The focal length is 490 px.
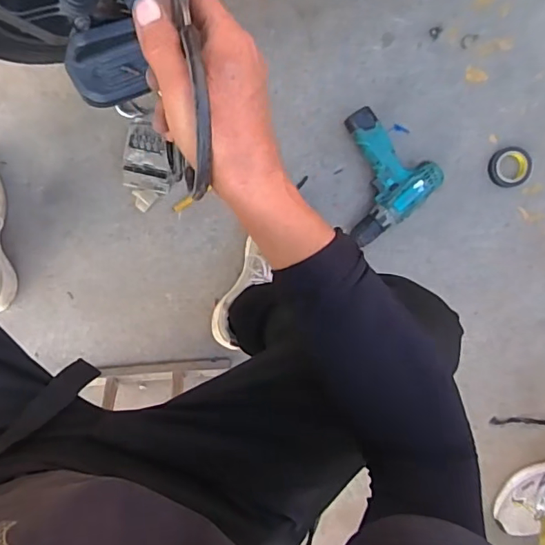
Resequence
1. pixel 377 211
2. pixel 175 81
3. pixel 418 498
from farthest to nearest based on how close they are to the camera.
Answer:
pixel 377 211
pixel 418 498
pixel 175 81

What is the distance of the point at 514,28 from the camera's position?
0.874 metres

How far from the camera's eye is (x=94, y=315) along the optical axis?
0.886 metres

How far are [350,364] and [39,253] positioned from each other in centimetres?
72.8

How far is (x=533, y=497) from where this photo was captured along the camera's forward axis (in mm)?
925

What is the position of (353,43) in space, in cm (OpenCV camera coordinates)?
(13.5, -39.0, 87.7)

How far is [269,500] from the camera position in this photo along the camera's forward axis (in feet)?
1.598

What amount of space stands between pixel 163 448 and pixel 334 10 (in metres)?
0.760

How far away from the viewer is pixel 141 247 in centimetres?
88.9

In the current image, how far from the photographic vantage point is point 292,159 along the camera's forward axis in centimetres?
88.6

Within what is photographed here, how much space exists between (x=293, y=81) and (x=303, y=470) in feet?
2.154

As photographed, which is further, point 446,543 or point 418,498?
point 418,498

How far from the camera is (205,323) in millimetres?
896

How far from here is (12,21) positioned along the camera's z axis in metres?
0.555

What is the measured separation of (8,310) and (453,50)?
2.956ft

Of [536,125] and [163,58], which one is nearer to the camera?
[163,58]

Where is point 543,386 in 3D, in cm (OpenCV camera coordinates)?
(50.6, 21.7, 96.2)

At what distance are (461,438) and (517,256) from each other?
0.653 meters

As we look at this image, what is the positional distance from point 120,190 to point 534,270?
764mm

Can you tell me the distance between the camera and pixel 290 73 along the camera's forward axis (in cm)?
87.7

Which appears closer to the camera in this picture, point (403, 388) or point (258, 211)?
point (258, 211)

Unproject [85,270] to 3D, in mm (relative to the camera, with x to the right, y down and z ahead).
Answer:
(-346, -2, 888)

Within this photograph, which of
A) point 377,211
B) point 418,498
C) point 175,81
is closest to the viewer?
point 175,81
